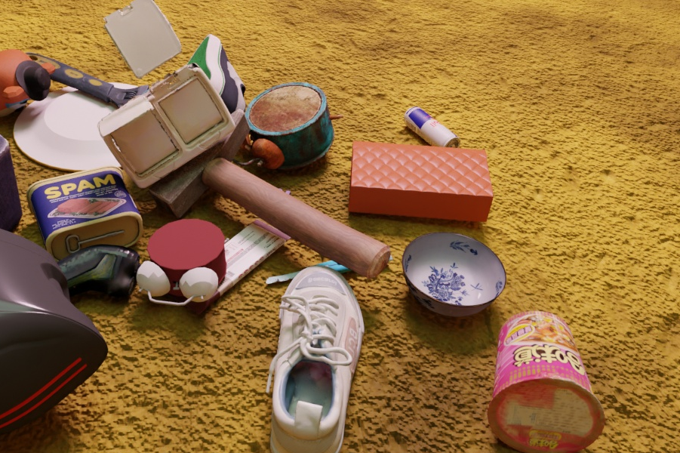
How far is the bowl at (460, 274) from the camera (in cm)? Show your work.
Edges: (403, 273), (505, 273)
Actual size across the view ≈ 11.3 cm
Size in pixels = 505 − 403 = 102 px
Focal length ≈ 690 px
Depth = focal length × actual size ÷ size in pixels = 690 × 11.3 ÷ 102 = 76.4 cm
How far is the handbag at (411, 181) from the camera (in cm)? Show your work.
Edges: (350, 176), (491, 186)
Actual size across the view ≈ 18.3 cm
Size in pixels = √((491 − 350)² + (186 − 176)²) = 141 px
Depth = focal length × actual size ÷ size in pixels = 690 × 18.3 ÷ 141 = 89.6 cm
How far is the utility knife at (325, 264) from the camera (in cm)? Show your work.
Edges: (267, 278), (393, 259)
Actual size across the view ≈ 14.7 cm
Size in pixels = √((393 − 267)² + (278 − 259)²) = 127 px
Depth = focal length × actual size ÷ size in pixels = 690 × 14.7 ÷ 127 = 79.9 cm
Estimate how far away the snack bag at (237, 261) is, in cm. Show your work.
Edges: (187, 308), (279, 230)
Actual size across the view ≈ 13.7 cm
Size in pixels = √((279 − 187)² + (308 − 230)²) = 121 px
Depth = focal length × actual size ÷ size in pixels = 690 × 13.7 ÷ 121 = 78.1 cm
